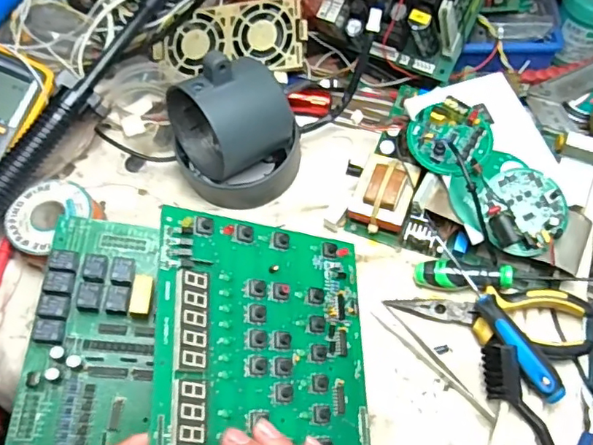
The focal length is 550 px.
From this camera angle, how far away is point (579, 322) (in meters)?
0.423

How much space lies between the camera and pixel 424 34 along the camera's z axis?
470 mm

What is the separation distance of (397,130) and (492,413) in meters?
0.249

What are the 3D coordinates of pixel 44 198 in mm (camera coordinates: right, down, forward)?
(-205, -17, 480)

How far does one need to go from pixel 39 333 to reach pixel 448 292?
0.311 metres

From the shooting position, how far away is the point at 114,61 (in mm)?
511

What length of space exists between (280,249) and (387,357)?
0.123m

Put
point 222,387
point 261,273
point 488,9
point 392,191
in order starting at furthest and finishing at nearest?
point 488,9
point 392,191
point 261,273
point 222,387

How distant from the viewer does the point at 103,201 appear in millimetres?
509

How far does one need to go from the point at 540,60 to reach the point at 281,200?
28.2 cm

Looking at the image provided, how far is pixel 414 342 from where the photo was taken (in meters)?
0.431

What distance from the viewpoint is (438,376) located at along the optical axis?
0.416m

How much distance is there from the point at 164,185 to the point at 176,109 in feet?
0.246

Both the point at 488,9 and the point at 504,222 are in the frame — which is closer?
the point at 504,222

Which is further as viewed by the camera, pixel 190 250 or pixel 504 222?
pixel 504 222

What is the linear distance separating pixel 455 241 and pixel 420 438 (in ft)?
0.532

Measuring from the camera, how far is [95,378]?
410 mm

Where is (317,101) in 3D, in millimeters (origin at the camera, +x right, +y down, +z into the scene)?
(22, -114, 532)

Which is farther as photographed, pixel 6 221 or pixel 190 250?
pixel 6 221

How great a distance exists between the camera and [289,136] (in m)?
0.476

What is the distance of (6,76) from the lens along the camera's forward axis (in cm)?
50.9

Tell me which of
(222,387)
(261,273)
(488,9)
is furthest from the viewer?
(488,9)

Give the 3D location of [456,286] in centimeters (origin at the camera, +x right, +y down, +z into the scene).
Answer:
(13.1, 5.3, 43.1)
